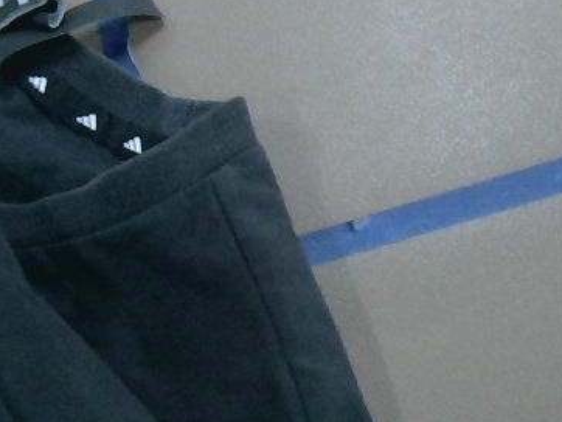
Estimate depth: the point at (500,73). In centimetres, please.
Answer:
21.2 centimetres
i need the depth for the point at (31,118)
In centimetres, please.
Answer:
22.2 centimetres
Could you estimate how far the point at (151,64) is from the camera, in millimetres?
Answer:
231 millimetres
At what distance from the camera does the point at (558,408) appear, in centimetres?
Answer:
17.2 centimetres
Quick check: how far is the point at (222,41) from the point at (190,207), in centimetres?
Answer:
6.4 centimetres
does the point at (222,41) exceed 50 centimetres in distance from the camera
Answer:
no
